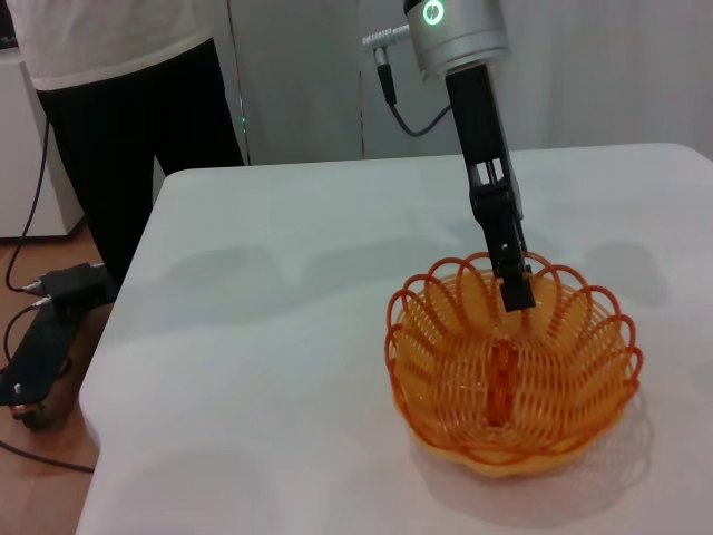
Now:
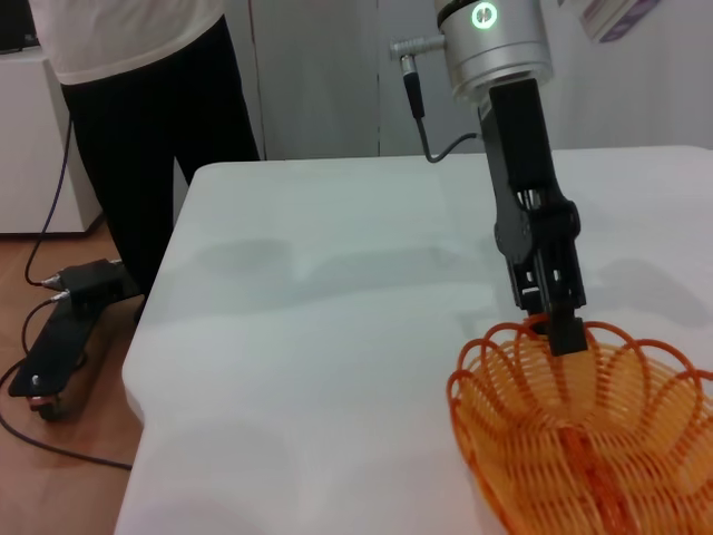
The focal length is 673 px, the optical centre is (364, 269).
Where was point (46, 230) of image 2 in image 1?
[26, 234]
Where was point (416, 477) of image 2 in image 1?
[380, 505]
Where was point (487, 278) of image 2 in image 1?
hidden
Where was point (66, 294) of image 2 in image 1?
[48, 300]
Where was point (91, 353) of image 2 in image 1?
[75, 359]
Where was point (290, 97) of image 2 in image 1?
[271, 95]
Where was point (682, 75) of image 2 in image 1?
[662, 69]
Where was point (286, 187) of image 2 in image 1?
[258, 195]
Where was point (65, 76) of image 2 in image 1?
[39, 81]
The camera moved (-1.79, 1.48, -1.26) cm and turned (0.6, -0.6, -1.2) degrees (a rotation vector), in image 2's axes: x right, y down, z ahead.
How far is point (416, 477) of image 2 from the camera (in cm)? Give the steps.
Match in image 1: (380, 505)
Lens distortion: small
With the camera's turn undone = (380, 505) rotated by (-0.6, 0.6, 1.2) degrees = (382, 513)
Parallax in y = 513 - 477 = 36 px
Pixels from centre = 513 - 269 = 244 px
Depth = (focal length * move down - pixels from centre * move ahead) / parallax = (673 * 1.48 - 244 * (-1.26)) / 36 = (996.04 - (-307.44)) / 36 = 1303.48 / 36 = 36.2 cm
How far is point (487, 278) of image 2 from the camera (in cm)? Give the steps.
Match in image 1: hidden, so can't triangulate
Depth ≈ 54.8 cm
